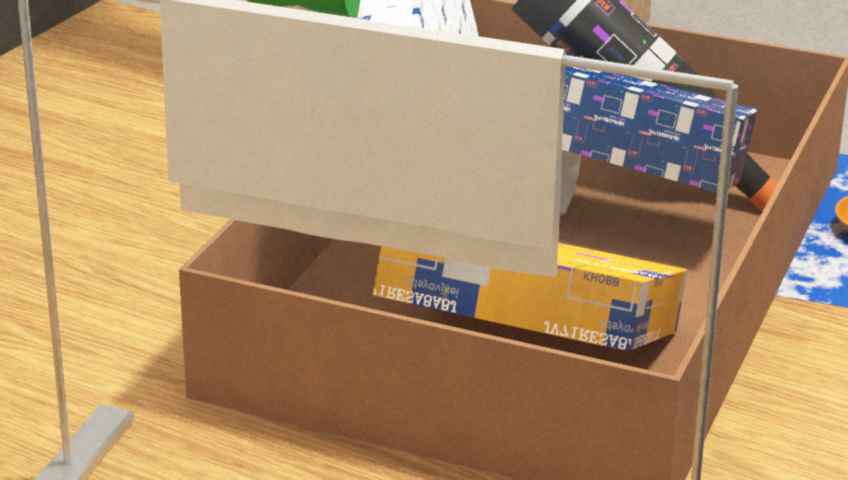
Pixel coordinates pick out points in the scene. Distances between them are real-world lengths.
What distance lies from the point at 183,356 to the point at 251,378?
11.2 cm

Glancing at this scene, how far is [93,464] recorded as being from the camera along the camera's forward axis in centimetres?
152.2

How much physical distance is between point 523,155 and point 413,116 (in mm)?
74

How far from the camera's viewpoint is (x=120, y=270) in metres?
1.785

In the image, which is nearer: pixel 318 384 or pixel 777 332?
pixel 318 384

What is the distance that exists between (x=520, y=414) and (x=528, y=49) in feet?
1.205

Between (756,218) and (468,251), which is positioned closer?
(468,251)

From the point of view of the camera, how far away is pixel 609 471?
1.482 metres

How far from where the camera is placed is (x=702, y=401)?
50.89 inches

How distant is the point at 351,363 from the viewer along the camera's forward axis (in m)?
1.528

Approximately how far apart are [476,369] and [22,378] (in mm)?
396

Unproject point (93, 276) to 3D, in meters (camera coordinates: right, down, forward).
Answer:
(-0.293, 0.032, 1.776)

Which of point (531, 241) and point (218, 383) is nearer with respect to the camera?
point (531, 241)

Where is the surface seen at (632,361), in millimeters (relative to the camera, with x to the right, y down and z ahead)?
(172, 100, 1656)

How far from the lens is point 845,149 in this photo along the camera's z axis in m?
3.351

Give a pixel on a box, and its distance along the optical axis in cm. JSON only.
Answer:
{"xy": [546, 304], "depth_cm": 155.3}

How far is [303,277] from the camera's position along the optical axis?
1.770m

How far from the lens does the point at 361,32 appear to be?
124.6cm
